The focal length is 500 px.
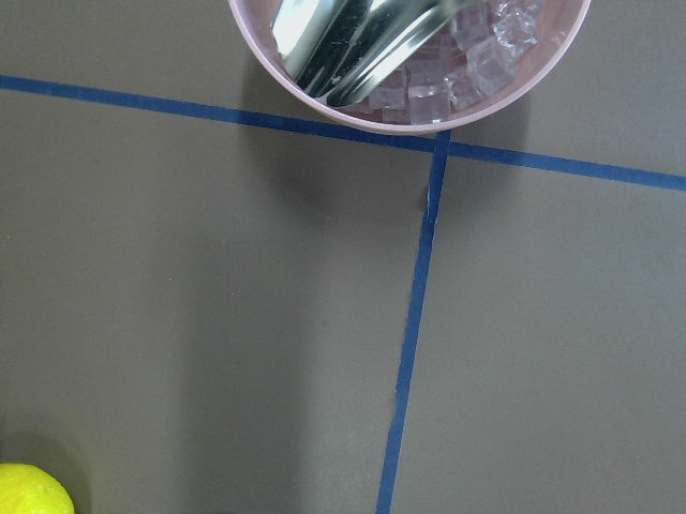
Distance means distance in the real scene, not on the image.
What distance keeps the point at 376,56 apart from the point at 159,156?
177mm

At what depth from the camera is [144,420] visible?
36.4 cm

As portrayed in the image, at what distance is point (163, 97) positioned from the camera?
14.23 inches

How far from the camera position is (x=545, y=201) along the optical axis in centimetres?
35.5

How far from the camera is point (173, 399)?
1.192 feet

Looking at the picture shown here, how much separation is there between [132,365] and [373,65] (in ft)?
0.88

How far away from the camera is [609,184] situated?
0.35 meters

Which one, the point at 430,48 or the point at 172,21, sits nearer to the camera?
the point at 430,48

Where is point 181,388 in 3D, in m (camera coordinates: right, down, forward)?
(-0.119, 0.097, 0.363)

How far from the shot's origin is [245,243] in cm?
36.1

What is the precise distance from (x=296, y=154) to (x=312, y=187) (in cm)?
2.7

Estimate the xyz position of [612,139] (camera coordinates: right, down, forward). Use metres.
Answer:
(0.192, -0.083, 0.354)

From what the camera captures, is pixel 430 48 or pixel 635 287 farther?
pixel 635 287

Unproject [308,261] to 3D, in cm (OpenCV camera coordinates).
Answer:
(-2.6, 0.5, 36.0)

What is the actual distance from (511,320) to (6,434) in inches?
15.00

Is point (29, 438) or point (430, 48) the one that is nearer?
point (430, 48)

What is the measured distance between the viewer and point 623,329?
355 millimetres

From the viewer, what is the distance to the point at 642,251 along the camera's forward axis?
13.94 inches

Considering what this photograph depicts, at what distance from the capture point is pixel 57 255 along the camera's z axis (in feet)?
1.20

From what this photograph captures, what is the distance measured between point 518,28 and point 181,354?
316 millimetres

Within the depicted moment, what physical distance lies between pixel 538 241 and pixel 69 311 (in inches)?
13.61
